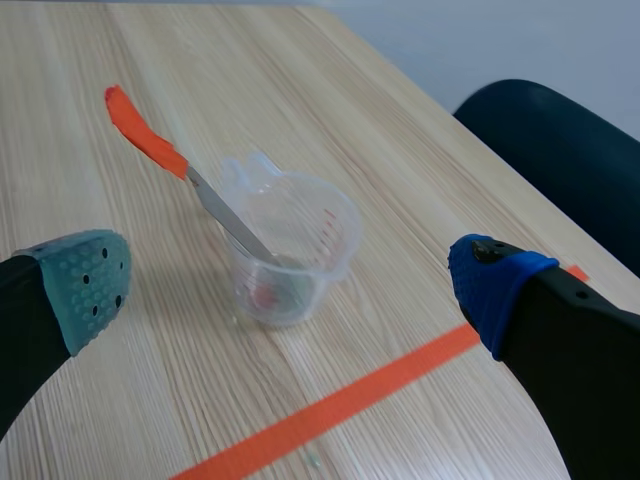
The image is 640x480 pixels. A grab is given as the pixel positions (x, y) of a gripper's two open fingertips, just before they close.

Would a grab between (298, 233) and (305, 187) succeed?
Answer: Yes

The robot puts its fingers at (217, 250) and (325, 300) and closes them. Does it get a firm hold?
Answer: No

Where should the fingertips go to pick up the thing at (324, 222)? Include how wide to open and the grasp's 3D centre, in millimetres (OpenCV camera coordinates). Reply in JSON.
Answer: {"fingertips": [[172, 251], [284, 264]], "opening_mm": 73, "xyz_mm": [-64, 14, 260]}

